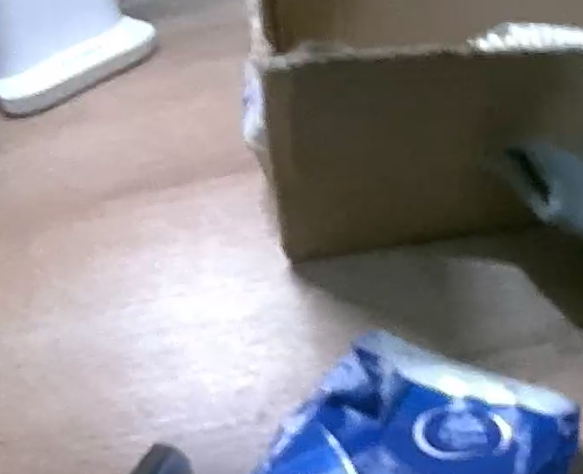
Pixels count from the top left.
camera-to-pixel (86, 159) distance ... 23 cm.
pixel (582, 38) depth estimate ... 19 cm.
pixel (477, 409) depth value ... 10 cm.
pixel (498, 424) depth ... 10 cm.
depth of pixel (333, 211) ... 15 cm.
